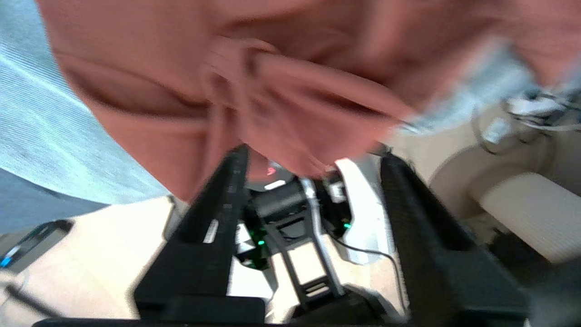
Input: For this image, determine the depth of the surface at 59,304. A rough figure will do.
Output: 99 cm
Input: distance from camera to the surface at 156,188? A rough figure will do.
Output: 27 cm
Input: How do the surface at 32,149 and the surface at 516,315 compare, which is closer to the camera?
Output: the surface at 516,315
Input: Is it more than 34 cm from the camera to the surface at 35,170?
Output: no
